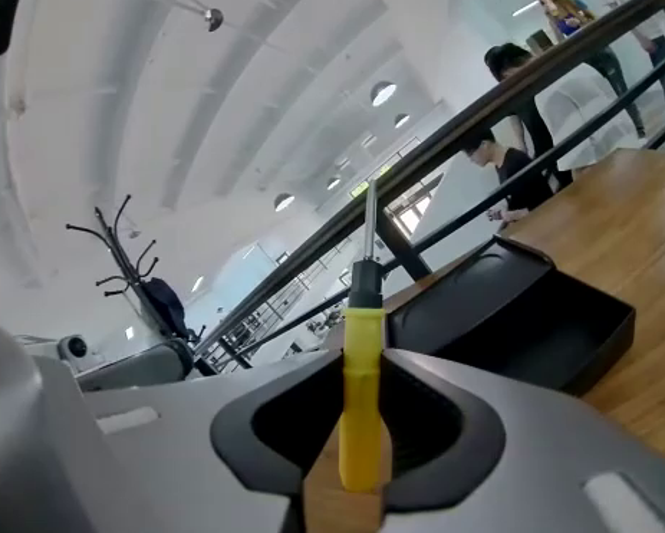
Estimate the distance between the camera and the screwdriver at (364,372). 10.3cm
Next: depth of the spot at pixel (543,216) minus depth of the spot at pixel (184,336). -44.7cm
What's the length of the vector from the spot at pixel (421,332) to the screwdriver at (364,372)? 21.4cm
